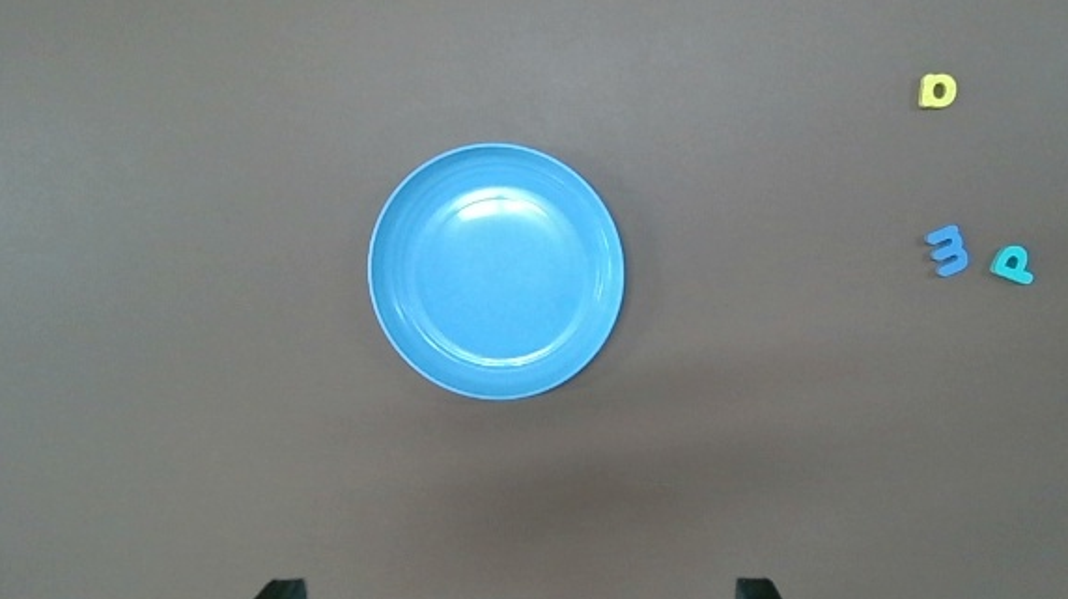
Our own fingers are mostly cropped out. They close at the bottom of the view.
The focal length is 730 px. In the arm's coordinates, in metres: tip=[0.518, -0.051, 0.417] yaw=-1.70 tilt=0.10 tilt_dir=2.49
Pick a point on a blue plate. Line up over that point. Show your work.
Blue plate: at (495, 249)
Where the gripper would land: (584, 307)
Error right in the picture ≈ -0.069 m
Error up in the picture ≈ 0.047 m
Picture right, in the arm's axes = (cos(yaw), sin(yaw)) = (cos(-1.70), sin(-1.70)) = (-0.129, -0.992)
Picture up, in the arm's axes = (-sin(yaw), cos(yaw)) = (0.992, -0.129)
Move = error right * picture right + error up * picture up = -0.069 * (-0.129, -0.992) + 0.047 * (0.992, -0.129) = (0.056, 0.062) m
Target = tip + move = (0.518, -0.051) + (0.056, 0.062) = (0.574, 0.011) m
Length of the move = sqrt(0.056^2 + 0.062^2) = 0.084 m
Lined up before moving (within 0.02 m)? 0.084 >= 0.02, so no
